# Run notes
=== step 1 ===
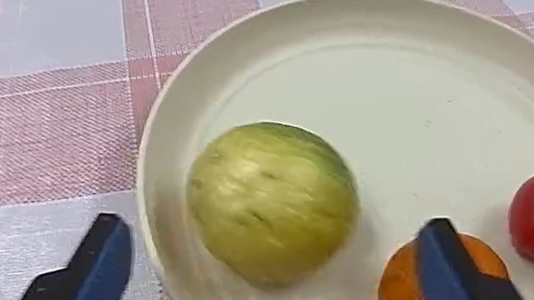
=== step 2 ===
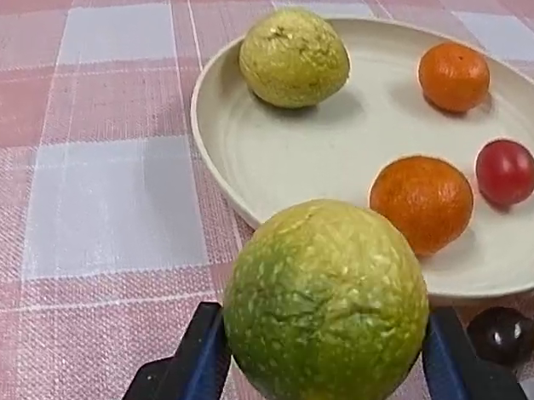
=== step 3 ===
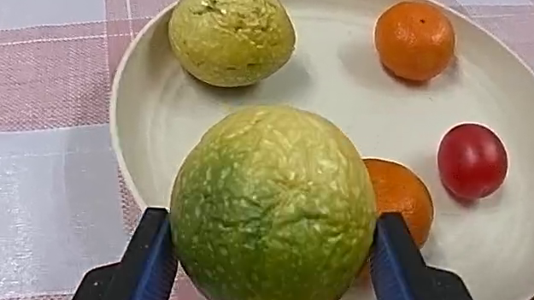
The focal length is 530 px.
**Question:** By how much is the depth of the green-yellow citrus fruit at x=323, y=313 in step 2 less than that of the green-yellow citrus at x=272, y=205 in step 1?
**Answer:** 1.6 in

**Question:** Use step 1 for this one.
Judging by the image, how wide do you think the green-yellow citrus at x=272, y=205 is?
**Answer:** 1.9 in

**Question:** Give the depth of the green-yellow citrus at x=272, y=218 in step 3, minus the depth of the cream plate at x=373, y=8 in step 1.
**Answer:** -5.8 in

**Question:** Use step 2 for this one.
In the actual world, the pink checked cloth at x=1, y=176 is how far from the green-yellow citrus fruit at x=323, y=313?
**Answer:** 7.0 in

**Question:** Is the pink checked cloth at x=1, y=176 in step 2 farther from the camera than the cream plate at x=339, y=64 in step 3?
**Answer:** Nope

